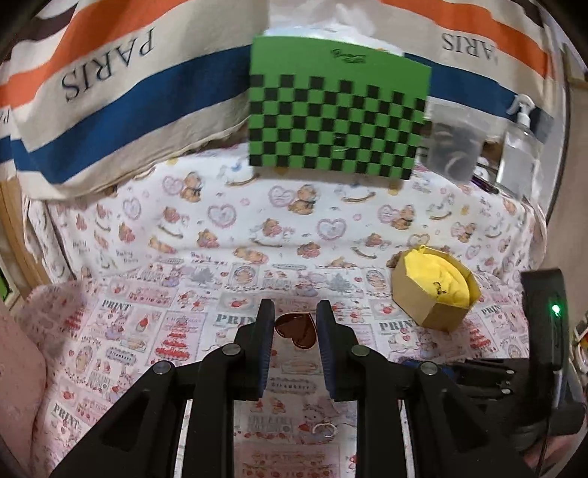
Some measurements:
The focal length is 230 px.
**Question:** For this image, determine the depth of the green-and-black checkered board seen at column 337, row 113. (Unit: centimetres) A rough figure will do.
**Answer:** 19 cm.

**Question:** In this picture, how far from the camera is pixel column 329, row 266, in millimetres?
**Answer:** 308 mm.

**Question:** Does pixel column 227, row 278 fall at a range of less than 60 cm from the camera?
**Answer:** Yes.

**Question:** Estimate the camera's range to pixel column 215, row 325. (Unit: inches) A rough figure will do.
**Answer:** 8 in.

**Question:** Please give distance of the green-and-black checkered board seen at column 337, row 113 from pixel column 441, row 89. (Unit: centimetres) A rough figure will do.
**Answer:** 25 cm.

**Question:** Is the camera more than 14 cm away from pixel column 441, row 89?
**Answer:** Yes.

